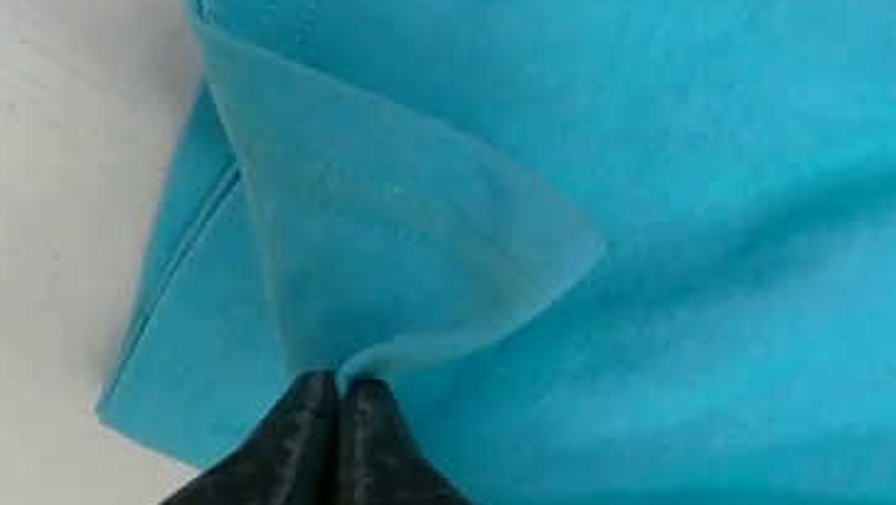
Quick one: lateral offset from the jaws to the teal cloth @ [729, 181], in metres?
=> Right 0.067 metres.
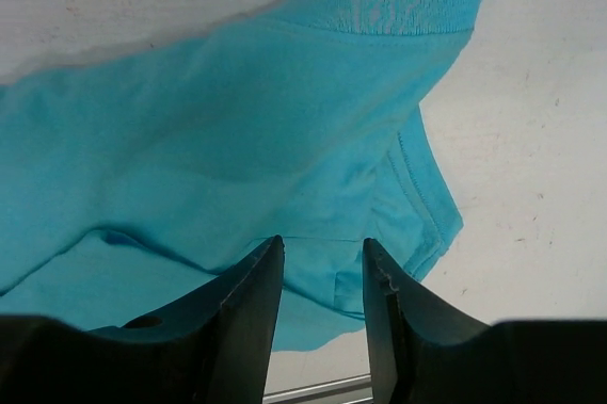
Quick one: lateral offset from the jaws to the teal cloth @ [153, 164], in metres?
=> Left 0.073 metres.
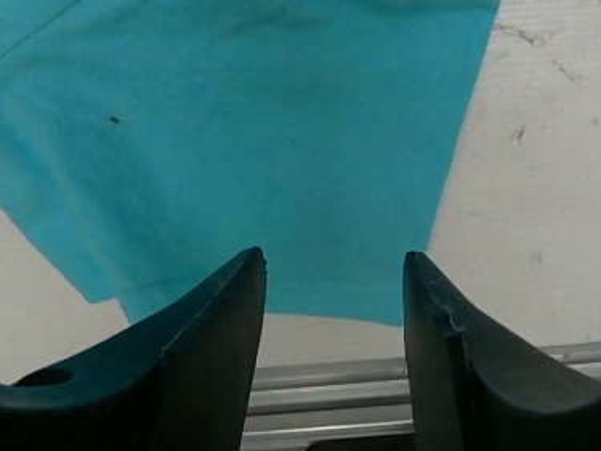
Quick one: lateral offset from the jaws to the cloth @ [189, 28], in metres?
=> Left 0.047 metres.
